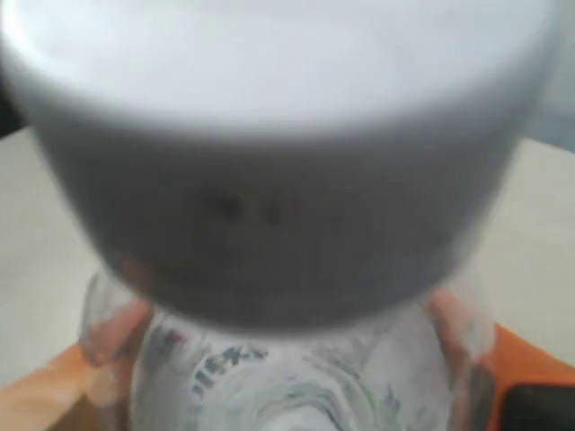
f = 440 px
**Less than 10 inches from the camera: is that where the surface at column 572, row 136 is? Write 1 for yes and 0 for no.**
0

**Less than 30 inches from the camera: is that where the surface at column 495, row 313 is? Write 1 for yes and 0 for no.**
1

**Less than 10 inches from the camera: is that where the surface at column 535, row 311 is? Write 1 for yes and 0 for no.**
0

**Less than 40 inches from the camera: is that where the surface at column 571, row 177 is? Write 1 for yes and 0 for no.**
1

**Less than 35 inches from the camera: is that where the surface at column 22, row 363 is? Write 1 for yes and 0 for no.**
1

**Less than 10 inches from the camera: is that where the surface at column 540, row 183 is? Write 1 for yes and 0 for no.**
0

